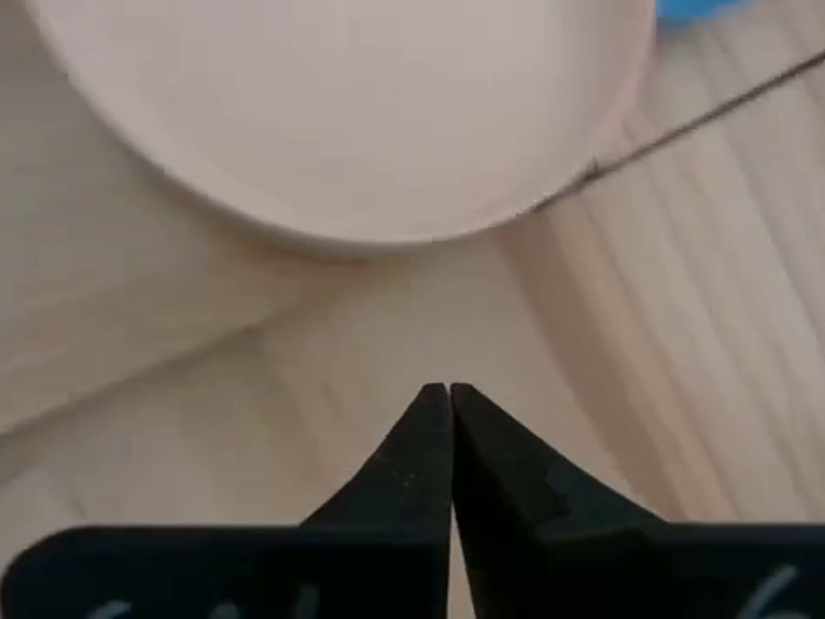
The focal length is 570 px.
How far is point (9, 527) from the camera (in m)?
0.197
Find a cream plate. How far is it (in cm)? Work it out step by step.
Pixel: (343, 95)
Edges: (102, 118), (623, 118)
Size in the image = 623 - 102 = 521 px
Actual size ≈ 15.0 cm
Depth = focal length · actual size / size in the image = 570 · 15.0 / 521 = 16.4 cm
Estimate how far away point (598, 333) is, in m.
0.264
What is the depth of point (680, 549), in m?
0.035
